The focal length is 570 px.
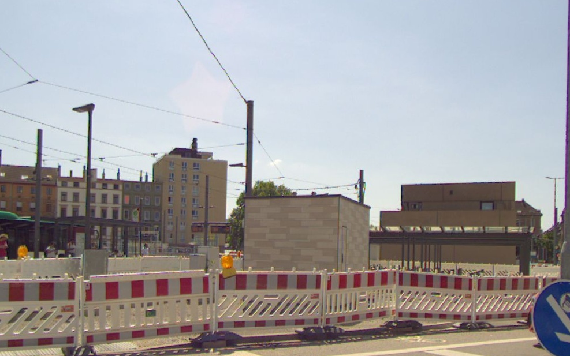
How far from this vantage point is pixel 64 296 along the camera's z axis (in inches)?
302

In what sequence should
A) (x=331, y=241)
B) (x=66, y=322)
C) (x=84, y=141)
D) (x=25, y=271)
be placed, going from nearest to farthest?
(x=66, y=322), (x=25, y=271), (x=84, y=141), (x=331, y=241)

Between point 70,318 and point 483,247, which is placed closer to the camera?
point 70,318

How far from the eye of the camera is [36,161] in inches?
1088

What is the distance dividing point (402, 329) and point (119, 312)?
6.08 meters

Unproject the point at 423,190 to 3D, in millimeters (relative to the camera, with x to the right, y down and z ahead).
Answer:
(11982, 1198, 51740)

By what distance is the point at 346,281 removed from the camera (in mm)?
10734

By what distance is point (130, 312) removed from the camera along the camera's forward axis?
12.4m

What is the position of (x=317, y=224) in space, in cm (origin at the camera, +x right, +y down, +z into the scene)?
(85, 120, 1520)

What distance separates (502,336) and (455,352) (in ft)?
8.06

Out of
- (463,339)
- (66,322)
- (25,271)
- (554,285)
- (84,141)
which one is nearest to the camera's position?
(554,285)

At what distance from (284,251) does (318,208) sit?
1.46 meters

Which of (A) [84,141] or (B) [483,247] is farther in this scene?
(B) [483,247]

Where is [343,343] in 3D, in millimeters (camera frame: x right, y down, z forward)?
(966, 2637, 9337)

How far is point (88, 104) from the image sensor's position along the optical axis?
13497 mm

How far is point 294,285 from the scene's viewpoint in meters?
9.89

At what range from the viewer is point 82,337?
7974mm

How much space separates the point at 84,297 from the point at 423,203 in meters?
46.1

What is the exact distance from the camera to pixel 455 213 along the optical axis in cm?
4182

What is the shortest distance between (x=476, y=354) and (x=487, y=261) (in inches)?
1225

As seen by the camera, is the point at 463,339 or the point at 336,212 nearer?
the point at 463,339

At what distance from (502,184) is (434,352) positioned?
145 ft

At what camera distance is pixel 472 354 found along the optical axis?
27.5 ft
